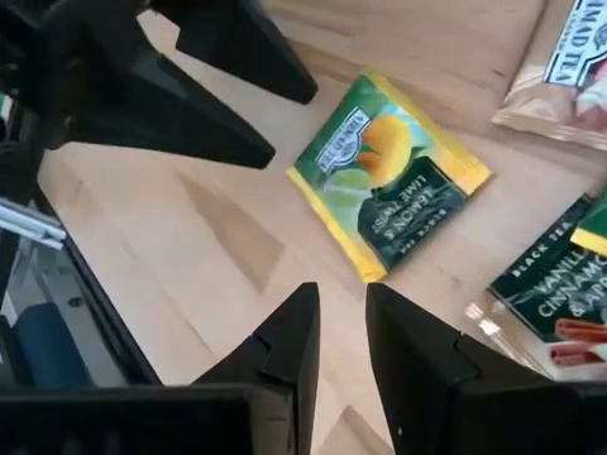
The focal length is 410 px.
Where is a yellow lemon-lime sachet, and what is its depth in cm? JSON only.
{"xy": [385, 175], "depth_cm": 17.1}
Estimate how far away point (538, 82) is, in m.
0.14
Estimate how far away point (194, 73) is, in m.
0.27
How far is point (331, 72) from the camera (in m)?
0.20
